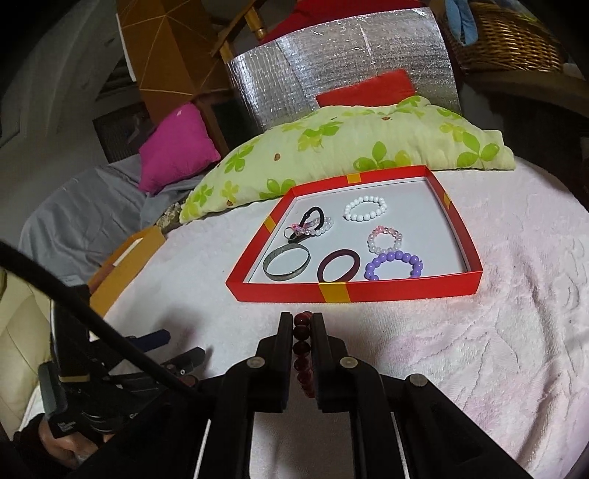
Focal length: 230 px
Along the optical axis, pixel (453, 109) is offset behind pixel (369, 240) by 13.8 inches.
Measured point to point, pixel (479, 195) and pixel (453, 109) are 27.9 inches apart.
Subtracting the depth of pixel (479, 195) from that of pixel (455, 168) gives 3.2 inches.
